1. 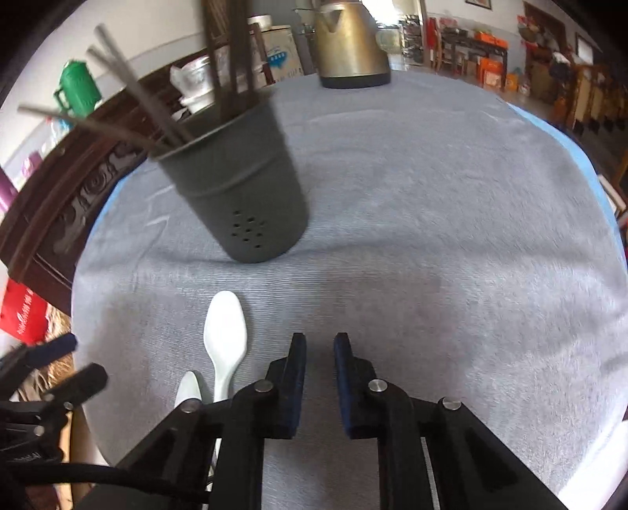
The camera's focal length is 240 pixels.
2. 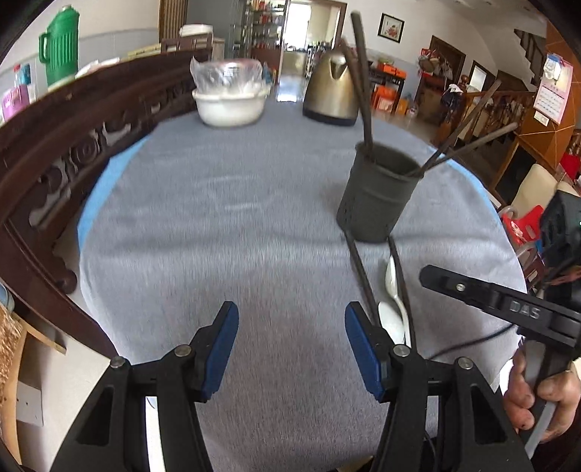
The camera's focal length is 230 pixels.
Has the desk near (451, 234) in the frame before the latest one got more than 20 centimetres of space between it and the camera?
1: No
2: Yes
1
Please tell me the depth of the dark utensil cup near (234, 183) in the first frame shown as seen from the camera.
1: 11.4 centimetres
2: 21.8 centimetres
1
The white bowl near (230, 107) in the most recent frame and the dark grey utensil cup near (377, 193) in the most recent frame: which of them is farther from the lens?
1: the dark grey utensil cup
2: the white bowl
2
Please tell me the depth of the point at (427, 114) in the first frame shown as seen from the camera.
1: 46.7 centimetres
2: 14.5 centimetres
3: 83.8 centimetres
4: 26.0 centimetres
4
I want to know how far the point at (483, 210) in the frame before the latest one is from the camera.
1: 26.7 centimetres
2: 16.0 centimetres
2
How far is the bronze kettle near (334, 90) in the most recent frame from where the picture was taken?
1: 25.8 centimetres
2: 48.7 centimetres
2
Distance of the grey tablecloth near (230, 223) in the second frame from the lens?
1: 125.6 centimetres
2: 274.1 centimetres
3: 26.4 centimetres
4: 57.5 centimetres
3
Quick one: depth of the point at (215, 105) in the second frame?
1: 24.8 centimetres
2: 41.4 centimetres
2
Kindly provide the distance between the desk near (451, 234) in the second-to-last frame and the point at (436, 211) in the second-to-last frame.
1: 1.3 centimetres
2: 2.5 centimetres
2
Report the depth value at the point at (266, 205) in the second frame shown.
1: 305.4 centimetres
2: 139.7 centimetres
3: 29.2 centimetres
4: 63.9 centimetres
3
